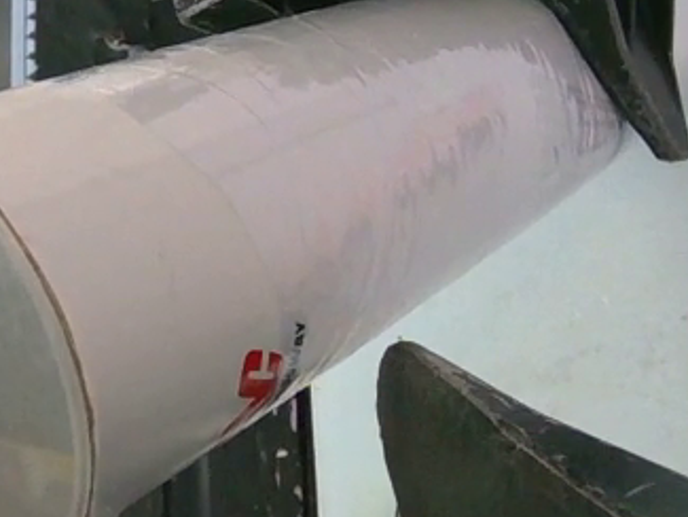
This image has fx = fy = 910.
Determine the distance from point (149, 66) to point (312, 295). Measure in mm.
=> About 45 millimetres.
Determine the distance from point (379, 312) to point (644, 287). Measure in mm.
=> About 290 millimetres.
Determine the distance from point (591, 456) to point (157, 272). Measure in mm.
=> About 54 millimetres.
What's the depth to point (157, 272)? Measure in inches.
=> About 4.5 inches.
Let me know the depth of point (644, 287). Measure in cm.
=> About 43.2 centimetres.
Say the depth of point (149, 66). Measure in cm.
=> About 14.4 centimetres.
